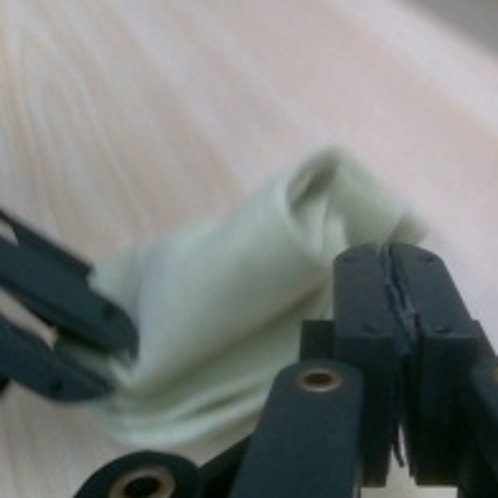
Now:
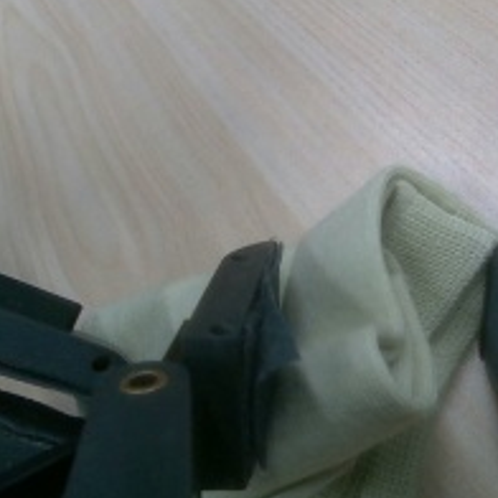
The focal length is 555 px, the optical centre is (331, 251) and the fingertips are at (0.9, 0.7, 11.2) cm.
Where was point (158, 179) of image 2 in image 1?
[156, 183]
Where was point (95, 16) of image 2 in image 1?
[110, 57]
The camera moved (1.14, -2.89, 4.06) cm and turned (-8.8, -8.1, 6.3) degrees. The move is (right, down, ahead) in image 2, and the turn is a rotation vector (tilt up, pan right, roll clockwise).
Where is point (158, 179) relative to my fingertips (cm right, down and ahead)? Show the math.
In image 1: (156, 183)
Lens distortion: small
Corrected for the turn = (156, 183) rotated by (8.8, 8.1, -6.3) degrees = (225, 114)
Shift in x = 225 − 158 = 67 px
Pixels from centre = 225 − 331 = -106 px
Depth = (focal length × move right − pixels from centre × move ahead) ÷ shift = (555 × 1.14 − (-106) × 4.06) ÷ 67 = (632.7 − (-430.36)) ÷ 67 = 1063.06 ÷ 67 = 15.9 cm
Right of the camera = (x − centre x) × depth ÷ focal length = (158 − 331) × 15.9 ÷ 555 = -5.0 cm
Down from the camera = (y − centre y) × depth ÷ focal length = (179 − 251) × 15.9 ÷ 555 = -2.1 cm
Offset = (right, down, depth) − fingertips = (-5.0, -2.1, 15.9) − (0.9, 0.7, 11.2) = (-5.9, -2.8, 4.7) cm
Between the fingers? no
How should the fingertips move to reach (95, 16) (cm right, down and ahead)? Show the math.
In image 1: (110, 57)
Lens distortion: small
Corrected for the turn = (110, 57) rotated by (8.8, 8.1, -6.3) degrees = (161, -10)
Shift in x = 161 − 95 = 66 px
Pixels from centre = 161 − 331 = -170 px
Depth = (focal length × move right − pixels from centre × move ahead) ÷ shift = (555 × 1.14 − (-170) × 4.06) ÷ 66 = (632.7 − (-690.2)) ÷ 66 = 1322.9 ÷ 66 = 20.0 cm
Right of the camera = (x − centre x) × depth ÷ focal length = (95 − 331) × 20.0 ÷ 555 = -8.5 cm
Down from the camera = (y − centre y) × depth ÷ focal length = (16 − 251) × 20.0 ÷ 555 = -8.5 cm
Offset = (right, down, depth) − fingertips = (-8.5, -8.5, 20.0) − (0.9, 0.7, 11.2) = (-9.4, -9.2, 8.8) cm
Between the fingers? no
